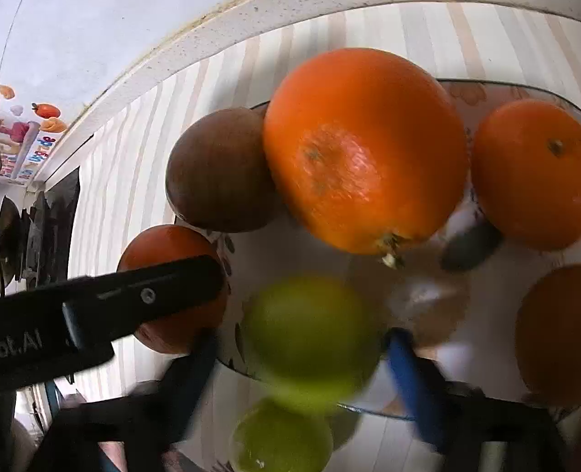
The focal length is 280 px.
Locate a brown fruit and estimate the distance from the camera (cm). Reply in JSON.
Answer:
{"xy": [216, 172], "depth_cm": 11.1}

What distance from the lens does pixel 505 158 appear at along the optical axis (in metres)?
0.072

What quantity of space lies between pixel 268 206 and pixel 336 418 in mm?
120

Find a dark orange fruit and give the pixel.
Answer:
(572, 331)

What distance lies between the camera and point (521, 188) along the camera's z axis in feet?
0.225

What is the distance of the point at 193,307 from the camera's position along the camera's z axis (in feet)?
0.356

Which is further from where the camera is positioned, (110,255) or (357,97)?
(110,255)

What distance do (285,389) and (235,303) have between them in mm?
84

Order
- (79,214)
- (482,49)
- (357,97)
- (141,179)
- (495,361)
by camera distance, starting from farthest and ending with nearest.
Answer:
1. (79,214)
2. (141,179)
3. (482,49)
4. (495,361)
5. (357,97)

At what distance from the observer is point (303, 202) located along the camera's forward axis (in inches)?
3.48

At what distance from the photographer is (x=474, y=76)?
121 mm

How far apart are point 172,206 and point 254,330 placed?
7.1 centimetres

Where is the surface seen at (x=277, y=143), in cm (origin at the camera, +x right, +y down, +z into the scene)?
(-0.4, -3.0, 8.9)

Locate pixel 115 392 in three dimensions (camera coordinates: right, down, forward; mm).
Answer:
(-216, 183, 254)

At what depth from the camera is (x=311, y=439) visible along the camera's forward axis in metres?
0.104

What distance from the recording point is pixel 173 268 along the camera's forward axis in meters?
0.093

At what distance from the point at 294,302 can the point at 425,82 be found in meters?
0.084

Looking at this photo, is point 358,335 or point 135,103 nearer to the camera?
point 358,335

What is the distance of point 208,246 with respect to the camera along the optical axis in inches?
5.04

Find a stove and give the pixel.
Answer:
(30, 240)

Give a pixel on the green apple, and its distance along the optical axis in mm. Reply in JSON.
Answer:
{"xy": [310, 336], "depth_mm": 86}
